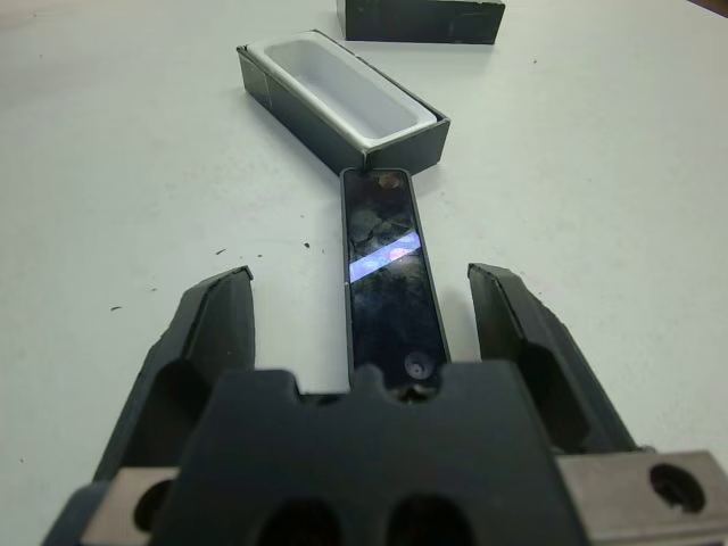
1. distance from camera to pixel (372, 18) in inches? Leave out the unit.
10.1
2. Checking: how far is pixel (283, 209) from my camera right now in inches? Leave out the unit.
6.3
3. Check whether the distance from the camera to pixel (367, 101) exceeds 20 inches.
nope
4. Depth of pixel (207, 123) from the viewer in inches? Leave out the unit.
7.5
5. Report the depth value at pixel (280, 291). Use inches. Leave out the unit.
5.3
6. Find the distance between pixel (59, 424) and the camera. Use inches. Leave out the unit.
4.1
7. Please determine how far apart pixel (283, 209) and pixel (59, 424) are. Use inches. Leave out the unit.
4.4
